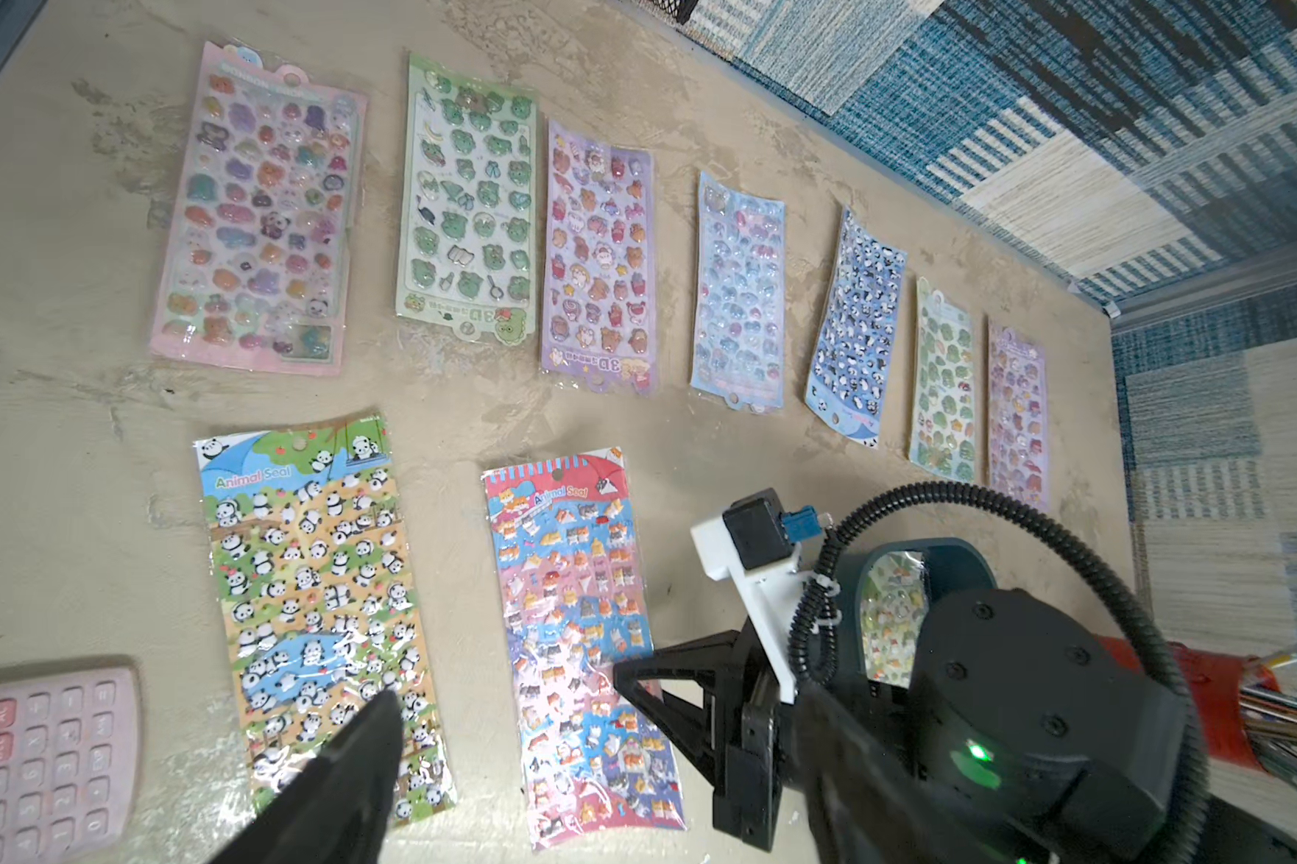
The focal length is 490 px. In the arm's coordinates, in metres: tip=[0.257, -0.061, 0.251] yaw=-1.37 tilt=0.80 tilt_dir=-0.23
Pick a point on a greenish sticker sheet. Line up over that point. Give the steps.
Greenish sticker sheet: at (466, 283)
Spot straight below the gripper: (453, 604)
Gap right in the image: about -0.005 m (measured in the arm's xy plane; from this camera angle, the point appears right of the landing spot)
Gap up in the image: about 0.202 m
Image right, in the arm's axes = (cos(yaw), sin(yaw)) = (cos(-1.37), sin(-1.37)) = (0.199, -0.980)
Image up, in the arm's axes = (-sin(yaw), cos(yaw)) = (0.980, 0.199)
Move = gap right * image right + gap up * image up = -0.005 * (0.199, -0.980) + 0.202 * (0.980, 0.199) = (0.197, 0.045) m
Goal = tip + move = (0.257, -0.061) + (0.197, 0.045) = (0.454, -0.016) m
Length of the move = sqrt(0.197^2 + 0.045^2) = 0.202 m
Lined up before moving (within 0.02 m)? 0.202 >= 0.02, so no
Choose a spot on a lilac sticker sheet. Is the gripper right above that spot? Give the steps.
Lilac sticker sheet: at (598, 286)
Spot straight below the gripper: (453, 604)
Gap right in the image: about 0.095 m
Gap up in the image: about 0.220 m
Image right, in the arm's axes = (cos(yaw), sin(yaw)) = (cos(-1.37), sin(-1.37)) = (0.199, -0.980)
Image up, in the arm's axes = (-sin(yaw), cos(yaw)) = (0.980, 0.199)
Move = gap right * image right + gap up * image up = 0.095 * (0.199, -0.980) + 0.220 * (0.980, 0.199) = (0.235, -0.049) m
Goal = tip + move = (0.257, -0.061) + (0.235, -0.049) = (0.492, -0.110) m
Length of the move = sqrt(0.235^2 + (-0.049)^2) = 0.240 m
Lined up (within 0.02 m)? 0.240 >= 0.02, so no
